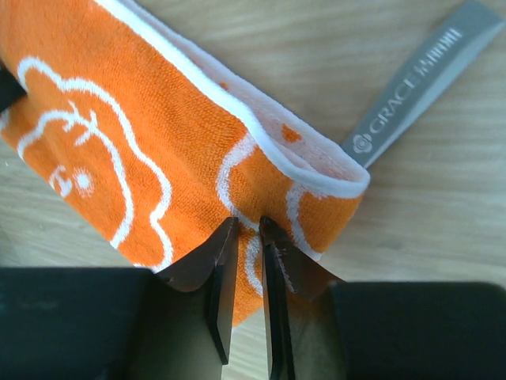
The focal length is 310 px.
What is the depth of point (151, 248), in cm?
18.8
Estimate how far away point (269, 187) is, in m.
0.13
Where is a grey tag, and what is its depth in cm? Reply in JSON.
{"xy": [473, 25], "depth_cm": 8.8}
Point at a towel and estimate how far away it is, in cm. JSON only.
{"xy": [153, 140], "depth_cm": 15.0}
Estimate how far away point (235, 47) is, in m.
0.12
